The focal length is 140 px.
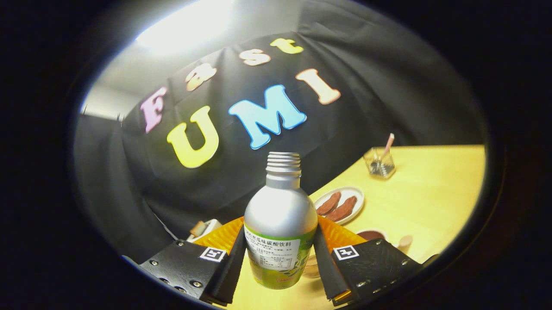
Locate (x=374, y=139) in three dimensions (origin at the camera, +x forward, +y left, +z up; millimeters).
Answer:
(719, -582, 149)

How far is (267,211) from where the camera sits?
93 mm

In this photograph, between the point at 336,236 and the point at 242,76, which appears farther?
the point at 242,76

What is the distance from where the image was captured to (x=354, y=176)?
559 millimetres

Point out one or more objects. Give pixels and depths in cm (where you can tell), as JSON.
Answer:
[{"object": "bottle", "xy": [280, 223], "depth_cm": 8.7}, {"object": "plate", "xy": [342, 202], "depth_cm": 42.3}, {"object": "glass container", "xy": [379, 163]}]

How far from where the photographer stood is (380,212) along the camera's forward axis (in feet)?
0.924

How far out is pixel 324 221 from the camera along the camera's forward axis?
119 millimetres

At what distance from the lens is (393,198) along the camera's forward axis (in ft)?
0.944

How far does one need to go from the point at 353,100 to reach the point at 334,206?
724mm

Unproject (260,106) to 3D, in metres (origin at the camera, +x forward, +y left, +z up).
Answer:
(0.660, 0.097, 0.314)

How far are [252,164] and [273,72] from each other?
61.6 centimetres

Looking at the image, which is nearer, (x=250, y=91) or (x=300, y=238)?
(x=300, y=238)

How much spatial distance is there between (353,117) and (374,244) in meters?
0.821

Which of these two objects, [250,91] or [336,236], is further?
[250,91]

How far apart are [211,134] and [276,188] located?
0.650m

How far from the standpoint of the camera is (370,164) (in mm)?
449

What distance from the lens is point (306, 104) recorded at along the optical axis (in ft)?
2.241

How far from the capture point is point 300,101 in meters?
0.681
